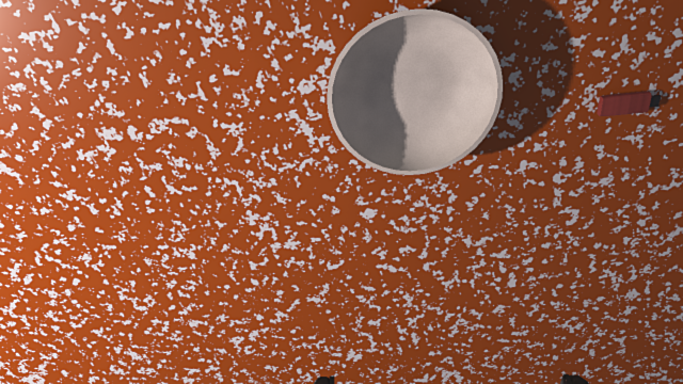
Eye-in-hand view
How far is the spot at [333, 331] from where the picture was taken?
18.4 in
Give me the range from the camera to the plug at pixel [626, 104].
13.7 in
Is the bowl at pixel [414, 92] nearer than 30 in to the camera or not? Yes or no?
yes
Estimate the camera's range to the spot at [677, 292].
17.4 in
